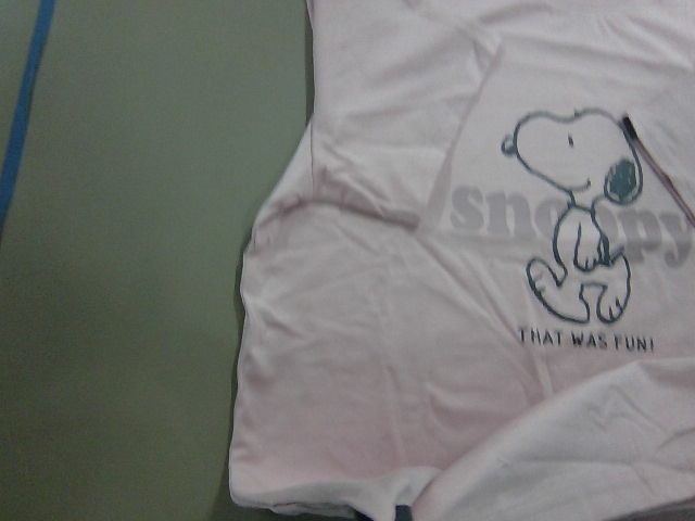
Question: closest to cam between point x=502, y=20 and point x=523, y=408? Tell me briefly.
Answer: Point x=523, y=408 is closest.

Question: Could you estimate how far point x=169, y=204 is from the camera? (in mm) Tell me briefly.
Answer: 345 mm from the camera.

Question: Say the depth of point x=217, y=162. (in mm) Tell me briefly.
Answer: 357 mm, roughly.

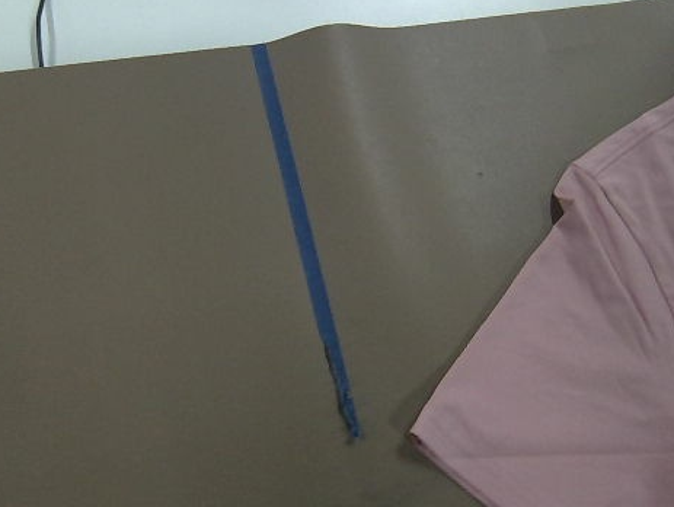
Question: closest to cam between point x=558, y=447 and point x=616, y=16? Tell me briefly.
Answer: Point x=558, y=447 is closest.

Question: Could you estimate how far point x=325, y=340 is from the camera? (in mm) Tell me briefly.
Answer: 380 mm from the camera.

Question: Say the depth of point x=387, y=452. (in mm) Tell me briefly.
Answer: 364 mm, roughly.

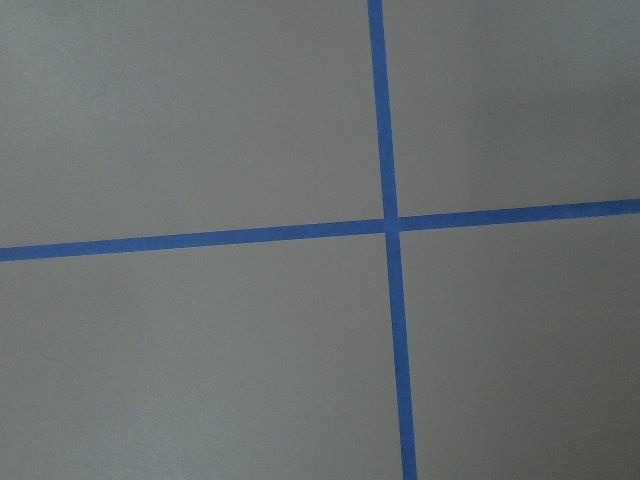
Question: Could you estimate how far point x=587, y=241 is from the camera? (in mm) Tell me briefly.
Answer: 317 mm from the camera.

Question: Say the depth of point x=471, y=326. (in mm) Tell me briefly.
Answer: 325 mm, roughly.

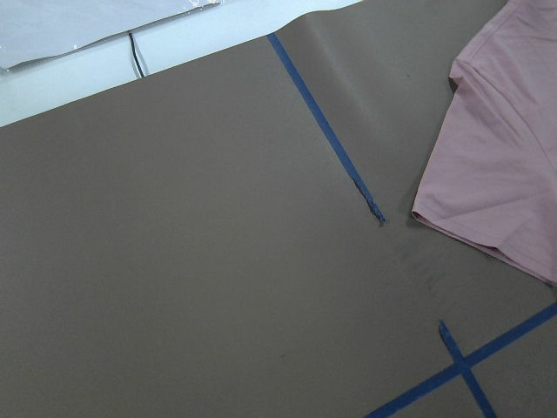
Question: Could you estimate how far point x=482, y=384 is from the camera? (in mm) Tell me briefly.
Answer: 364 mm from the camera.

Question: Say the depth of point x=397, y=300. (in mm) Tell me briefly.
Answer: 383 mm, roughly.

